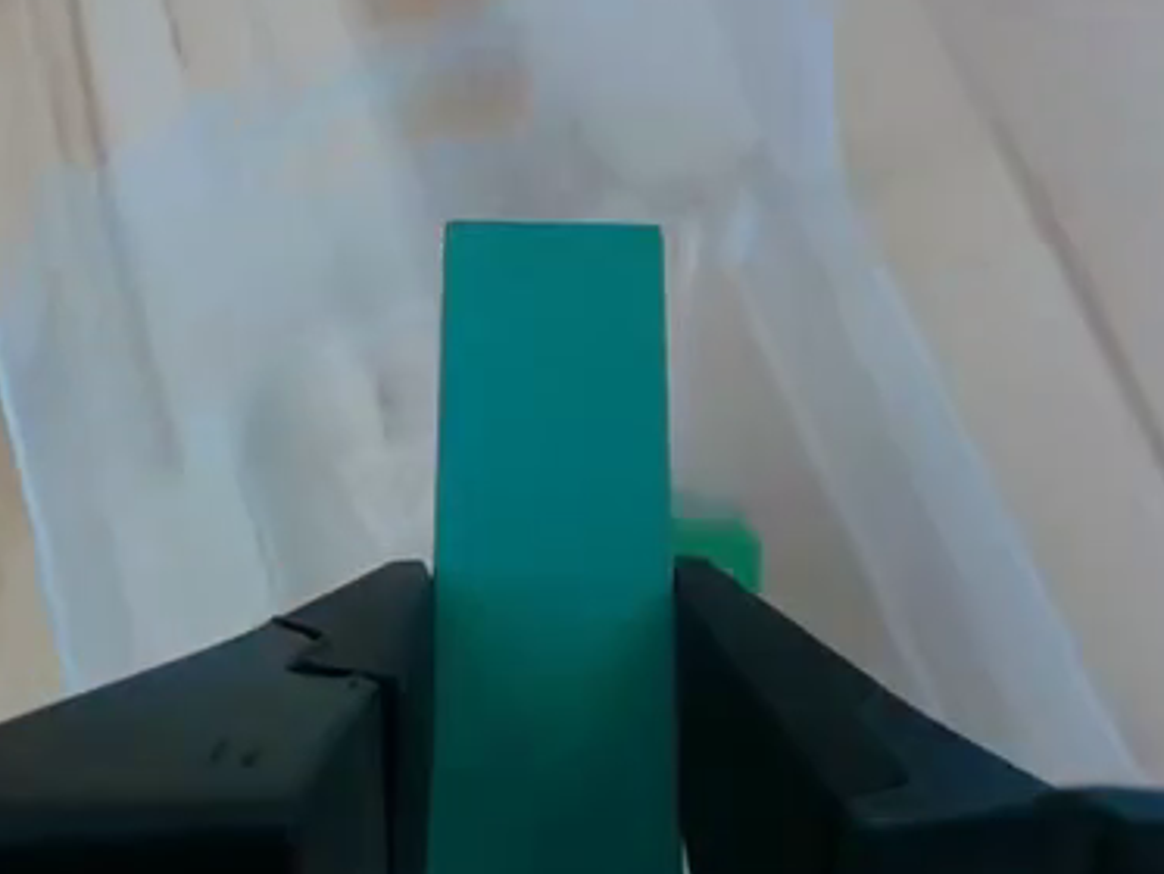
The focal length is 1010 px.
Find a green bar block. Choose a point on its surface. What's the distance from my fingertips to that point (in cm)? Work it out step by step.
Where the fingertips would meet: at (537, 617), depth ~ 11.0 cm
Green bar block: at (553, 853), depth ~ 8.9 cm
Forward = object depth - fingertip depth = 8.9 - 11.0 = -2.1 cm
Right of the fingertips ~ 0.0 cm
Down from the fingertips ~ 1.7 cm
Straight-line distance = sqrt(forward**2 + right**2 + down**2) = sqrt((-2.1)**2 + 0.0**2 + 1.7**2) = 2.7 cm
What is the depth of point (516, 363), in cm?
10.4
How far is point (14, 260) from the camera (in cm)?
26.7
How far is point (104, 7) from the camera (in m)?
0.281
